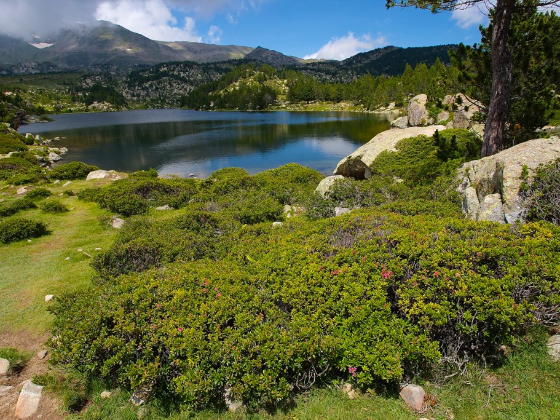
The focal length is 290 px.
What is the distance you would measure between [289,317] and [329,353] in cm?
114

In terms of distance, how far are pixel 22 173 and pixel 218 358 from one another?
34.6 m

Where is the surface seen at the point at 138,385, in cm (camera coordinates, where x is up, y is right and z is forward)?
(-319, -258, 526)

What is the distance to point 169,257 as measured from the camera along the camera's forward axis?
10.1m

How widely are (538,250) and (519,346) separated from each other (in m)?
2.19

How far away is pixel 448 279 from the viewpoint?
590 cm

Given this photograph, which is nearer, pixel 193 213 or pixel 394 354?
pixel 394 354

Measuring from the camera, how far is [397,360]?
191 inches

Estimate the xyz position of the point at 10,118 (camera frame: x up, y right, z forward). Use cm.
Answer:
(2165, -6424, 6892)

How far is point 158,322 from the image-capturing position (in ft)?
19.4

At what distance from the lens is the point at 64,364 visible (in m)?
6.53

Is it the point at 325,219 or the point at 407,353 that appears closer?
the point at 407,353

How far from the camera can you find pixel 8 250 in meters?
12.9

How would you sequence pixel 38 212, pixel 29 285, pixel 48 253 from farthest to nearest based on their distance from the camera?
pixel 38 212, pixel 48 253, pixel 29 285

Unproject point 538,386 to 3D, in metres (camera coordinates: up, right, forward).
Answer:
(-2.83, 4.14, 4.65)

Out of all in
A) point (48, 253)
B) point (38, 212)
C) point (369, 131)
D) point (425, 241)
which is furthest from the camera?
point (369, 131)

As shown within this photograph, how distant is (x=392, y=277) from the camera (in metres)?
6.32

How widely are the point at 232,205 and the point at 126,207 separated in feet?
22.0

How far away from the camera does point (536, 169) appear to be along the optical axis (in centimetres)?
893

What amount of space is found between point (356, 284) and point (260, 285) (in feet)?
7.18

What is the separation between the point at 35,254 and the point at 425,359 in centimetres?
1521

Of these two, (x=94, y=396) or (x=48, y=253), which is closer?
(x=94, y=396)

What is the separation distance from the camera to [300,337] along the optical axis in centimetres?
532
